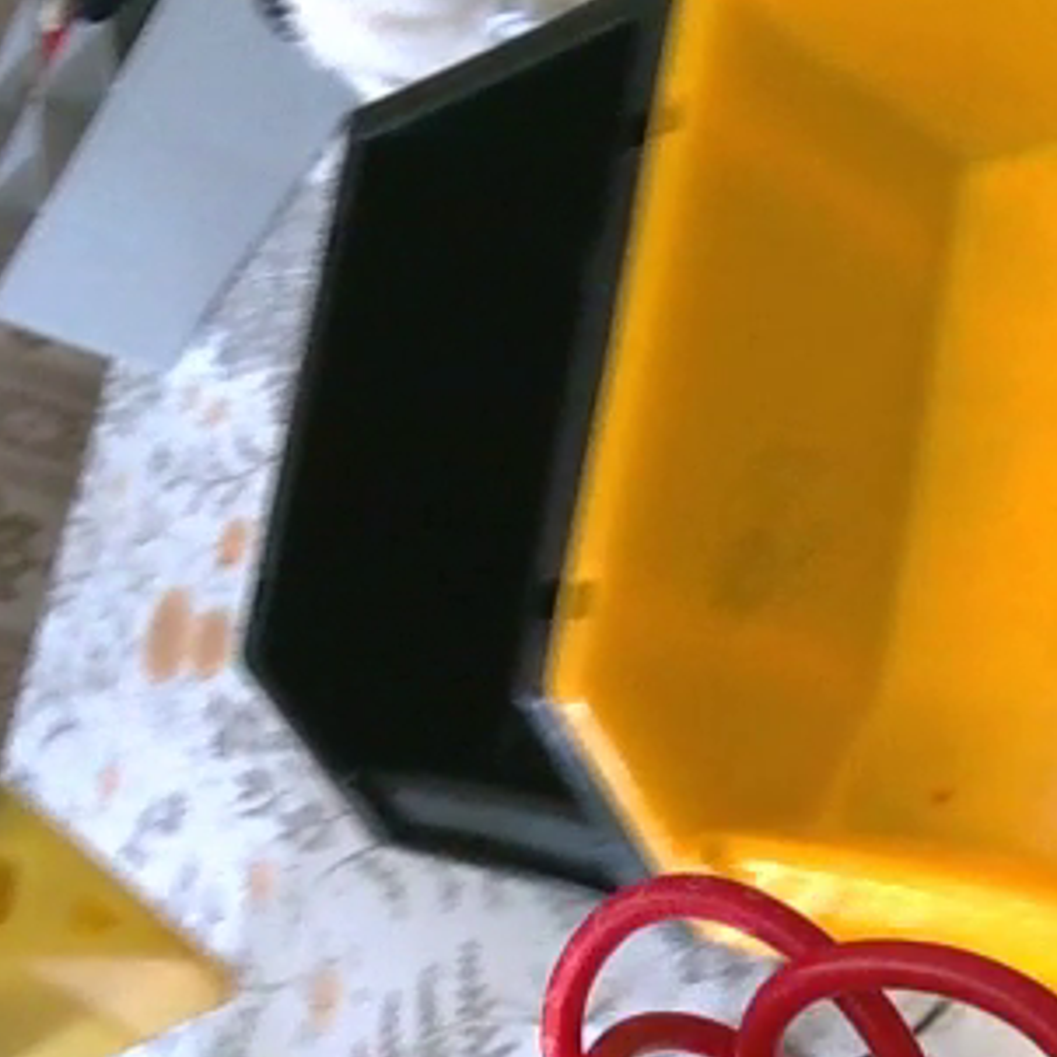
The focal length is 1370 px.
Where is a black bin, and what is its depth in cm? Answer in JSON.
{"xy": [453, 477], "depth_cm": 35.3}
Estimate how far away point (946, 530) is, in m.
0.273
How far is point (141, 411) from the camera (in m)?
0.615
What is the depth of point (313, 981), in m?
0.417
